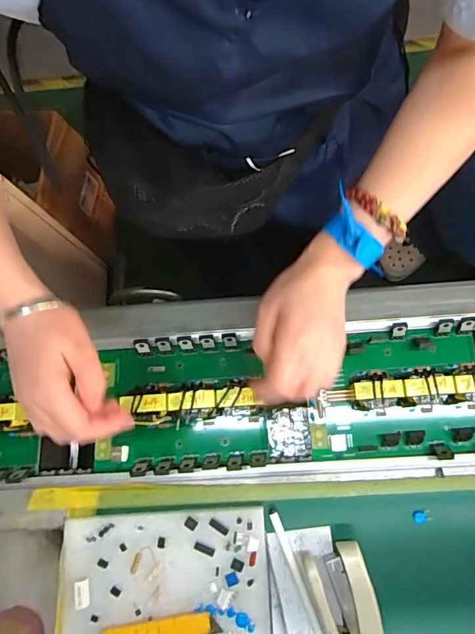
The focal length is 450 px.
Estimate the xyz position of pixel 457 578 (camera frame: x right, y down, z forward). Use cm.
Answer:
(20.2, 23.7, 41.9)

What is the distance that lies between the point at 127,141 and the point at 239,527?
37.8 centimetres

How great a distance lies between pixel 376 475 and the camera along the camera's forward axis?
43.9 cm

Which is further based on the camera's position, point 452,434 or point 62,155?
point 62,155

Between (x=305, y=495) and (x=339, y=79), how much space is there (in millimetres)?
367

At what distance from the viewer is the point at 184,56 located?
0.246 metres

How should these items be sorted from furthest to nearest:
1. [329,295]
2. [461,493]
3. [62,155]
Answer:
[62,155] > [461,493] > [329,295]

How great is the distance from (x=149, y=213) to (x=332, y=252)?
0.190 m

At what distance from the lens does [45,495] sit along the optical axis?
0.478 meters

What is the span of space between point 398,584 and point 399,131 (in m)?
0.401

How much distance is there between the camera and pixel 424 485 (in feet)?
1.392

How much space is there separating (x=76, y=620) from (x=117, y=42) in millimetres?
467

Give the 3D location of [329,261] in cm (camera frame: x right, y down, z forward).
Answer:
(7.4, -4.5, 35.5)

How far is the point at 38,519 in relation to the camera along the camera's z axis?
473mm

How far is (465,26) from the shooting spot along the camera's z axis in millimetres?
263

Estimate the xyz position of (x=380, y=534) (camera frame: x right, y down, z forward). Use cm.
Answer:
(13.5, 20.3, 43.3)

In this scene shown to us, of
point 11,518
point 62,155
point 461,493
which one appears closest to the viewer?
point 461,493

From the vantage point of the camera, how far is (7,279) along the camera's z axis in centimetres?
34.7

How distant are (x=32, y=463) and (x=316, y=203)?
15.98 inches

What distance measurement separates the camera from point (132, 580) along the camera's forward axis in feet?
1.434

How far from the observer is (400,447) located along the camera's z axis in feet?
1.463

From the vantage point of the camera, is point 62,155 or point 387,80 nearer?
point 387,80

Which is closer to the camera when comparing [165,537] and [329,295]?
[329,295]
